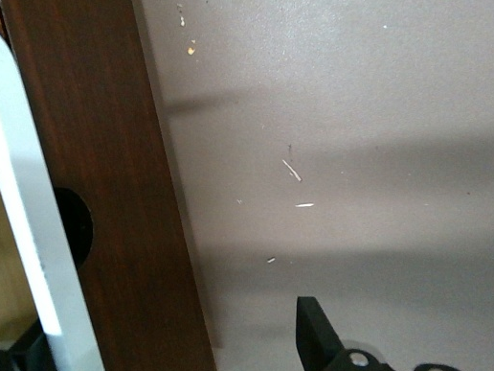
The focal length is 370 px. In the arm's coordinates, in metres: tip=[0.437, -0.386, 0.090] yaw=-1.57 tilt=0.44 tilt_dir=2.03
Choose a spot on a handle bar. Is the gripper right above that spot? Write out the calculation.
Handle bar: at (8, 191)
Spot straight below the gripper: (253, 218)
Gap right in the picture ~ -0.031 m
Gap up in the picture ~ 0.068 m
Picture right, in the arm's axes = (cos(yaw), sin(yaw)) = (cos(-1.57), sin(-1.57)) = (0.001, -1.000)
Picture up, in the arm's axes = (-sin(yaw), cos(yaw)) = (1.000, 0.001)
Move = gap right * picture right + gap up * picture up = -0.031 * (0.001, -1.000) + 0.068 * (1.000, 0.001) = (0.068, 0.031) m
Goal = tip + move = (0.437, -0.386) + (0.068, 0.031) = (0.505, -0.355) m
Length of the move = sqrt(0.068**2 + 0.031**2) = 0.075 m
Lined up (within 0.02 m)? 0.075 >= 0.02, so no
